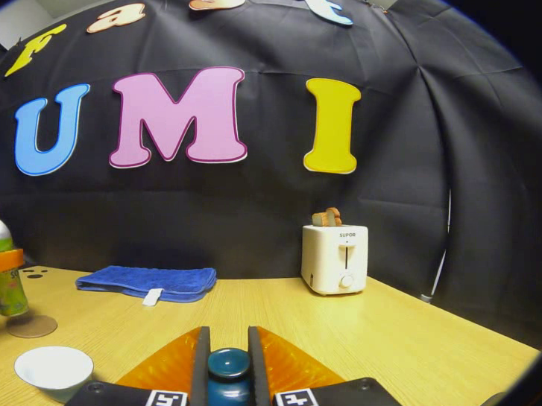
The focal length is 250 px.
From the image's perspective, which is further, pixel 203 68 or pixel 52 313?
pixel 203 68

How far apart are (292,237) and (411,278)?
42.2 centimetres

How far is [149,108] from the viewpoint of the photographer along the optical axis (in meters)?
0.545

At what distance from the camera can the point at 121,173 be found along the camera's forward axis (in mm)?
561

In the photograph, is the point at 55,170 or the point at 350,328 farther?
the point at 55,170

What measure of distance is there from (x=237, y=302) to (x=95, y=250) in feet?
1.590

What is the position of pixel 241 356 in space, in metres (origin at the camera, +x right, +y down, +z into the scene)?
(-0.011, 0.087, 0.096)

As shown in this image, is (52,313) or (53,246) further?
(53,246)

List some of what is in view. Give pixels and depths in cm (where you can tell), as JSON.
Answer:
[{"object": "teacup lid", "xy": [228, 379], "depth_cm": 8.0}, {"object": "coaster", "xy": [31, 325]}, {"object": "worktop", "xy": [420, 353]}, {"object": "uncovered teacup", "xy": [54, 369]}]

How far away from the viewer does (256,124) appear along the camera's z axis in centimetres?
61.2

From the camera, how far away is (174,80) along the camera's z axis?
550 millimetres

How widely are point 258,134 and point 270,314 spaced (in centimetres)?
49.4

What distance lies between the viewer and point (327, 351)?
0.258 m

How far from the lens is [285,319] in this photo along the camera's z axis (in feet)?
1.238

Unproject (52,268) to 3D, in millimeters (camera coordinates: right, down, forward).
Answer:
(-779, 254, 561)

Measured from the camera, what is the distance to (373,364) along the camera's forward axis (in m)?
0.210

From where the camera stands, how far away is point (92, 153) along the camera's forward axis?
20.82 inches

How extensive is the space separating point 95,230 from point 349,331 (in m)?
0.713
